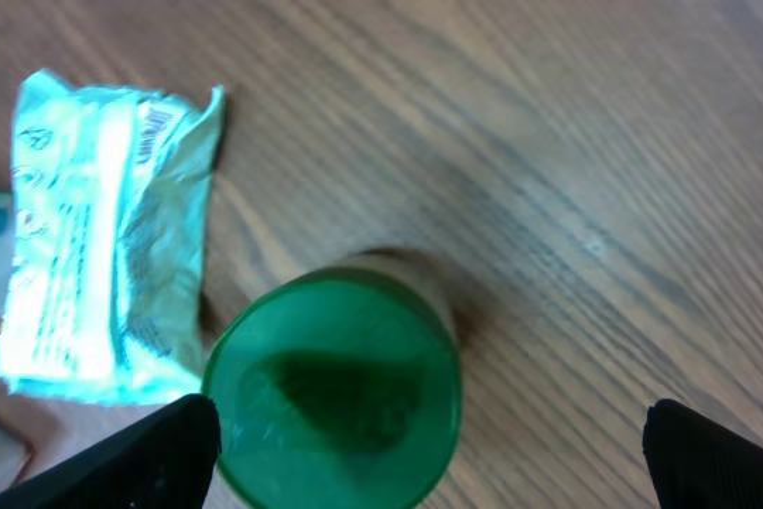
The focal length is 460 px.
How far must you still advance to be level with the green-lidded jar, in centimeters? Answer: 1.6
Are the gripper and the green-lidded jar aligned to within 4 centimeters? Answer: yes
